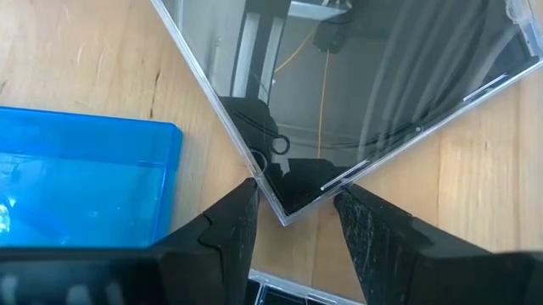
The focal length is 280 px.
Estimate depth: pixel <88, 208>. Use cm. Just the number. 9.8
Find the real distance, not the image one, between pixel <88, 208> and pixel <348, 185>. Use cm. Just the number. 9.5
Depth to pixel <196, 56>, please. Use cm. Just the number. 11.3
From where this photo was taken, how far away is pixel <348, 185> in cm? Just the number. 10.3
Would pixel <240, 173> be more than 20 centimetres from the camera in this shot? no
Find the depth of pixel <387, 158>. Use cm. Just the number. 10.4
